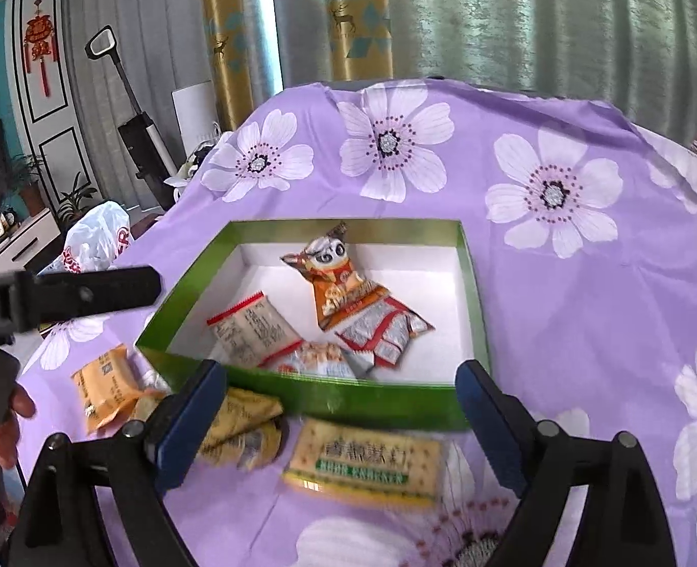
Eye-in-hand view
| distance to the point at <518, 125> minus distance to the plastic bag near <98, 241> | -22.8cm |
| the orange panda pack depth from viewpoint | 29.9cm |
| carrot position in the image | no carrot in this image |
